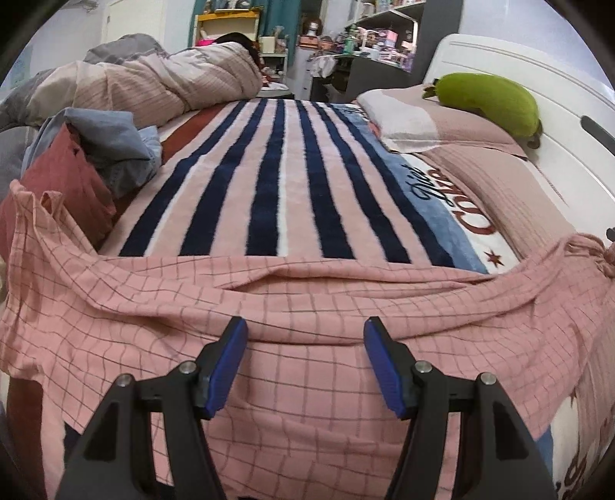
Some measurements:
Prompt: Please tell me whether the pants at (x=307, y=307) or the bed at (x=268, y=173) is farther from the camera.
Response: Farther: the bed

Prompt: Which of the two, pixel (x=279, y=62) or pixel (x=293, y=187), is further from the camera?
Response: I'd go with pixel (x=279, y=62).

Prompt: Checking: how far is the bed at (x=268, y=173) from pixel (x=293, y=187)?
Response: I'd say 55 mm.

Prompt: what is distance of pixel (x=145, y=189) to the camera
Response: Its depth is about 267 mm.

